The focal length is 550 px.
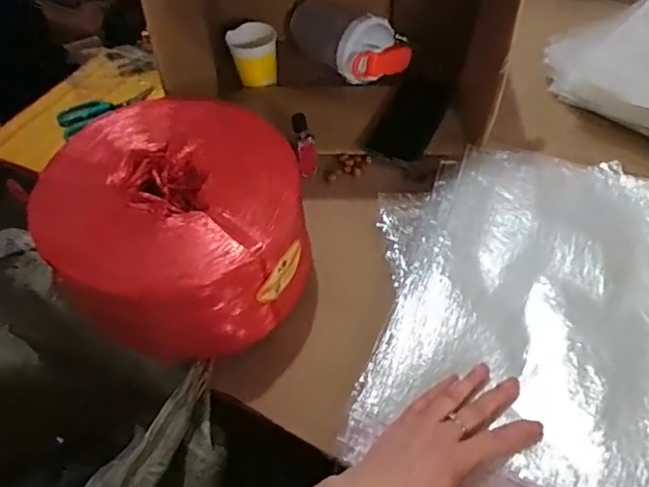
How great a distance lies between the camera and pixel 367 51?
76.0 centimetres

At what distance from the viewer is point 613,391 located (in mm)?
487

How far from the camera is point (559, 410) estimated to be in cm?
48.5

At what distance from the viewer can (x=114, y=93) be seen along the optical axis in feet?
3.057

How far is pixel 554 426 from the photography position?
0.476m

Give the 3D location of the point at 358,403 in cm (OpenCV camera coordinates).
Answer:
(3.2, 14.9, 51.5)

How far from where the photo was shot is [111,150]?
1.916 feet

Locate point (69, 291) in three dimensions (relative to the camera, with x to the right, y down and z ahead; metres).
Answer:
(-0.304, 0.057, 0.660)

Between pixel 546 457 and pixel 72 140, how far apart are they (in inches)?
21.71

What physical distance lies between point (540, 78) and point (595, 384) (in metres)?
0.492

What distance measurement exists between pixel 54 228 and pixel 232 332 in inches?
8.77

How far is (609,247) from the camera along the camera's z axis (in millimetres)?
579

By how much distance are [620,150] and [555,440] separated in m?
0.437

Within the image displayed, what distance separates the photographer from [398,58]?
2.615 ft

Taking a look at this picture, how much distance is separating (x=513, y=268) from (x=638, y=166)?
26.7cm

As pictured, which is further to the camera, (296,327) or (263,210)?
(296,327)

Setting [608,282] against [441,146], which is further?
[441,146]

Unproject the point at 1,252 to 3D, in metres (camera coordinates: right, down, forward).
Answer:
(-0.411, 0.011, 0.703)

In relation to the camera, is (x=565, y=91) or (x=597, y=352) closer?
(x=597, y=352)

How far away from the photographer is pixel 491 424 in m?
0.483

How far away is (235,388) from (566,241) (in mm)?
376

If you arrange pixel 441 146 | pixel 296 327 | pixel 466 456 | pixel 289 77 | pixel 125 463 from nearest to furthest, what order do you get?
pixel 466 456
pixel 125 463
pixel 296 327
pixel 441 146
pixel 289 77

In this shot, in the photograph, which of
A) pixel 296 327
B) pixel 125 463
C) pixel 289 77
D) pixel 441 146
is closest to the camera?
pixel 125 463
